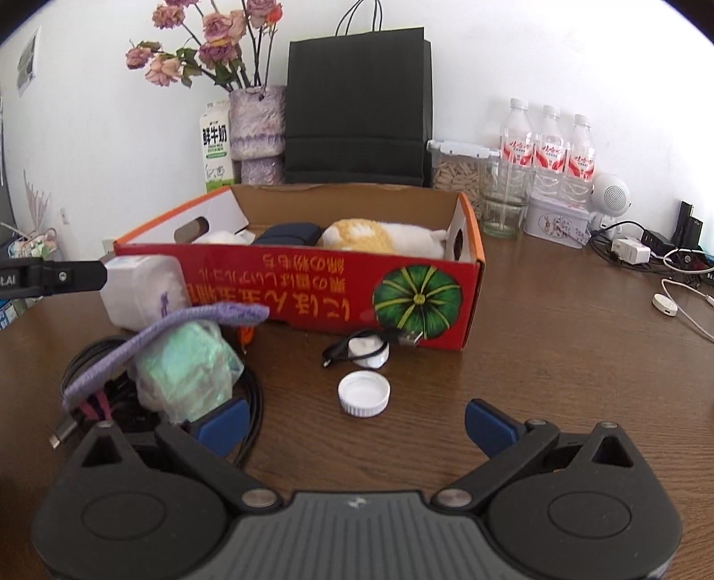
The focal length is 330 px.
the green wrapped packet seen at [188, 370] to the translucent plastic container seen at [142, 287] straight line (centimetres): 11.2
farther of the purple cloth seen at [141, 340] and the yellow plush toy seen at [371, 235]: yellow plush toy
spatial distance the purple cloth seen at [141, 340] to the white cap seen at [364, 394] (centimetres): 13.0
